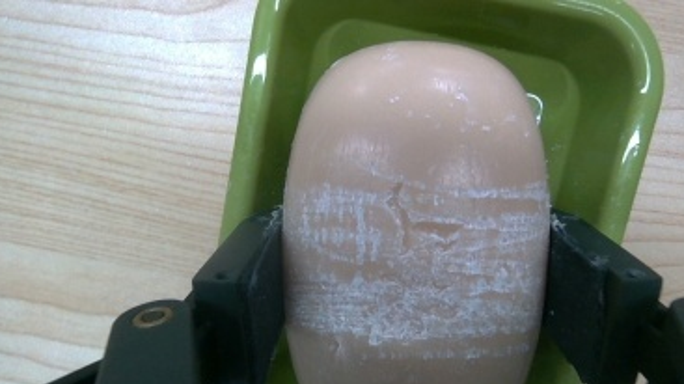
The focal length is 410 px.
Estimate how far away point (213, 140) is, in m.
0.127
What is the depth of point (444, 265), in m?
0.073
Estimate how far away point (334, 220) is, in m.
0.074
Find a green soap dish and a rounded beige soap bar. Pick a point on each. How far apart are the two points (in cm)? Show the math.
Green soap dish: at (576, 45), depth: about 9.9 cm
Rounded beige soap bar: at (416, 209), depth: about 7.1 cm
Offset across the image: about 5.8 cm
Depth offset = 9.9 - 7.1 = 2.8 cm
Straight-line distance = sqrt(offset across the image^2 + depth offset^2) = sqrt(5.8^2 + 2.8^2) = 6.4 cm
